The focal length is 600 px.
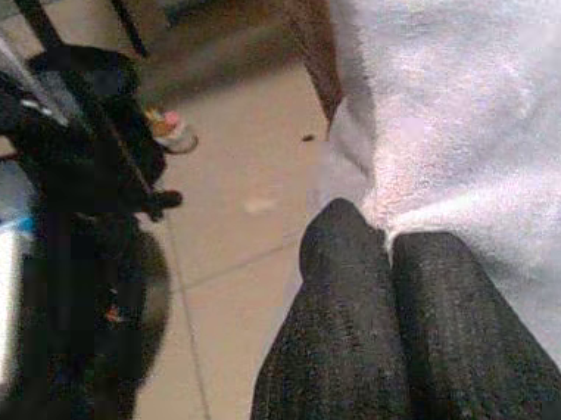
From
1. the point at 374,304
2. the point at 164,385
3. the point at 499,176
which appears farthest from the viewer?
the point at 164,385

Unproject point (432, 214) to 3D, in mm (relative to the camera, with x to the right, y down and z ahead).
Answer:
(24, 1, 93)

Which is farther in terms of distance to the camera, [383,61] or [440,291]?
[383,61]

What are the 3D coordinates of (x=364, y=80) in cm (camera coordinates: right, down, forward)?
(1.5, -2.3, 10.6)

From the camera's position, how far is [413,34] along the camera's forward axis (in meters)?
0.10

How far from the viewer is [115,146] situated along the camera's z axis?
0.98 metres

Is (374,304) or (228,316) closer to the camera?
(374,304)

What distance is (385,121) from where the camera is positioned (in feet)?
0.34

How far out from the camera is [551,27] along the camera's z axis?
10.9 cm

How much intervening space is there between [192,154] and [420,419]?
117.4 centimetres

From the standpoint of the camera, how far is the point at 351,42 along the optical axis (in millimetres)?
108

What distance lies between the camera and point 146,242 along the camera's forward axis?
108.4 centimetres

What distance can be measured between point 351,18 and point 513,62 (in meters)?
0.03

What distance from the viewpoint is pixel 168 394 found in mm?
884

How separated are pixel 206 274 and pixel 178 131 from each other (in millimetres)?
319

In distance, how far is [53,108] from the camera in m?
1.00

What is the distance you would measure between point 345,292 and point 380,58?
5.0 centimetres

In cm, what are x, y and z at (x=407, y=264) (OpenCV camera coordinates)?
(1.7, 0.7, 7.9)

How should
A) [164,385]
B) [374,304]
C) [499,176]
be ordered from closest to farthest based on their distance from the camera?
1. [374,304]
2. [499,176]
3. [164,385]

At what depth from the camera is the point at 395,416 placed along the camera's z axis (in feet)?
0.20

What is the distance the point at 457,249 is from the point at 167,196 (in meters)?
1.06

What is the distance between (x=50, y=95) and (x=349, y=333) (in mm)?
1059

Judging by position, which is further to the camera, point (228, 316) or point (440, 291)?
point (228, 316)
